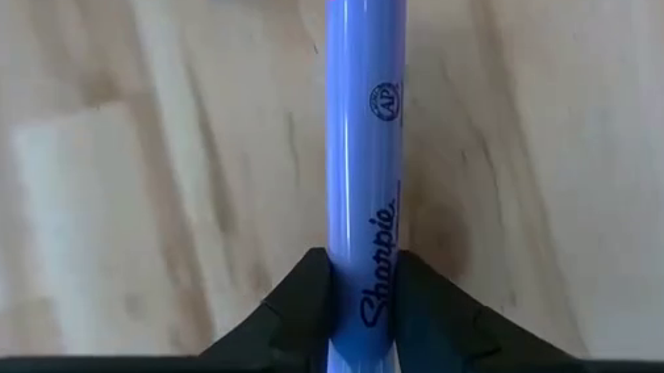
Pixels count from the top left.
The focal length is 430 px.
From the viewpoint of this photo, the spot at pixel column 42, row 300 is 4.5 inches away.
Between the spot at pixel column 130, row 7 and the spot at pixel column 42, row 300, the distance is 3.3 inches.
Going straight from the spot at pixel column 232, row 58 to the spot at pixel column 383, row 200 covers 2.3 inches.
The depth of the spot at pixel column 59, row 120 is 4.5 inches.
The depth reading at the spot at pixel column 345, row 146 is 3.5 inches.
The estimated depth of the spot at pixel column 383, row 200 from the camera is 3.5 inches.
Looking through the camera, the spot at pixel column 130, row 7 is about 4.5 inches away.
